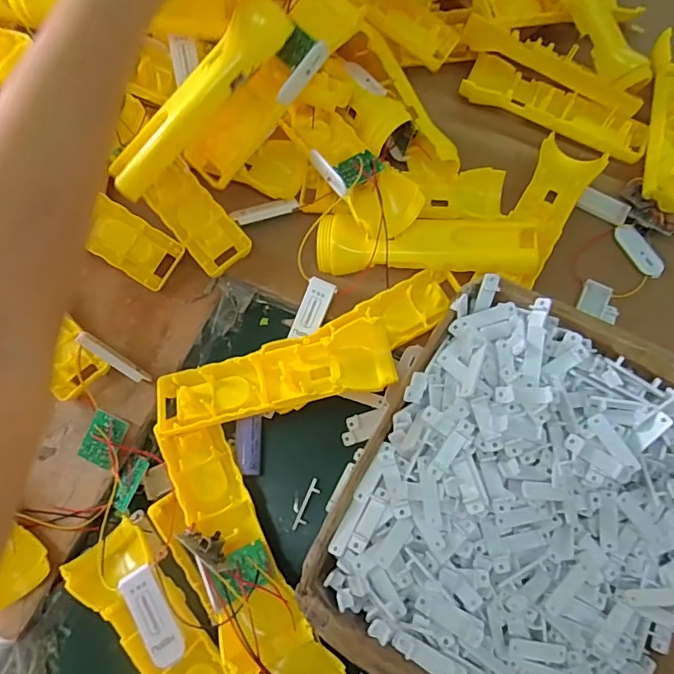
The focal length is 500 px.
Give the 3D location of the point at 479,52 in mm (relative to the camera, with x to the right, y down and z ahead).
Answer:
(130, -259, 456)

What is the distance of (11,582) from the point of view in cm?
32.4

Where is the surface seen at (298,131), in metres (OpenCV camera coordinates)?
(-0.031, -0.168, 0.409)

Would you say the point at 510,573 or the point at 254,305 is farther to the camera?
the point at 254,305

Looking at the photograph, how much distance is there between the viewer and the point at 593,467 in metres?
0.282

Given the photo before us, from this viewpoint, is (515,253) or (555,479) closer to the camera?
(555,479)

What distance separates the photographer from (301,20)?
357 mm

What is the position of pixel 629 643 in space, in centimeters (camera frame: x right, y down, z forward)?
(16.5, 17.3, 28.3)

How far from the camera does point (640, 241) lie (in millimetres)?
404

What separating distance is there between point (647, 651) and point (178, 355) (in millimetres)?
356

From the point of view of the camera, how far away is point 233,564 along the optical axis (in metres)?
0.305

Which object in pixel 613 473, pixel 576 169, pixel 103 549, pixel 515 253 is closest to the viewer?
pixel 613 473

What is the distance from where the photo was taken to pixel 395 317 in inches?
14.88

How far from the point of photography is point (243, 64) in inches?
13.42

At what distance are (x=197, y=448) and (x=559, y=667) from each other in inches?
10.06

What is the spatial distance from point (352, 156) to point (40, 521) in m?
0.339

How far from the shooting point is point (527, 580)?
292 mm

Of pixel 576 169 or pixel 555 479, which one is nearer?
pixel 555 479

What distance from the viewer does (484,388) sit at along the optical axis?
0.289 meters

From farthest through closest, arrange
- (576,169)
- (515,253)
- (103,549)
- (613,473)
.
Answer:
(576,169) > (515,253) > (103,549) > (613,473)

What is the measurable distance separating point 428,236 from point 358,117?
117mm

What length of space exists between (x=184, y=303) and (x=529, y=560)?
30.0cm
